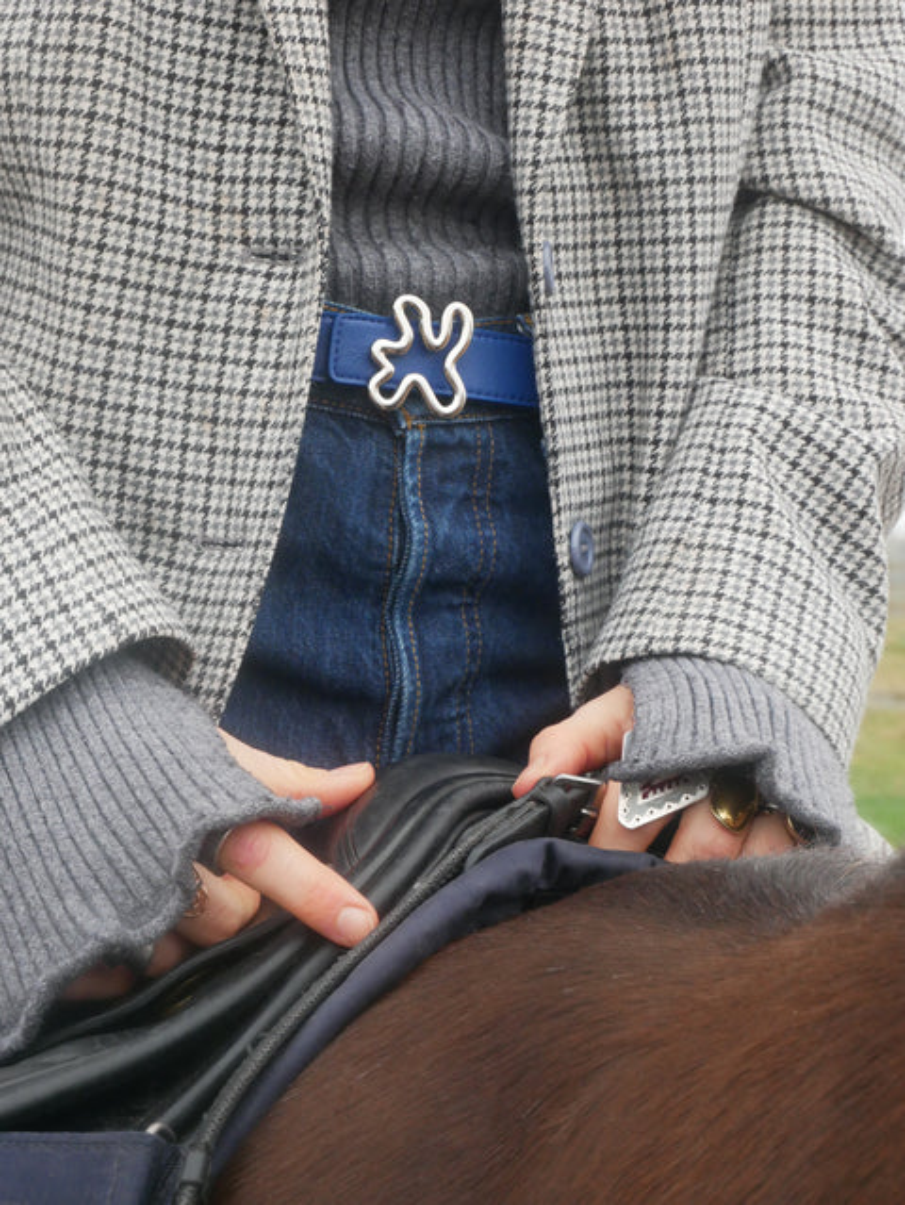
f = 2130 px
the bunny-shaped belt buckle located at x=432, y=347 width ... 5.5 cm
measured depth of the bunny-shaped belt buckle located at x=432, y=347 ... 99.1 cm
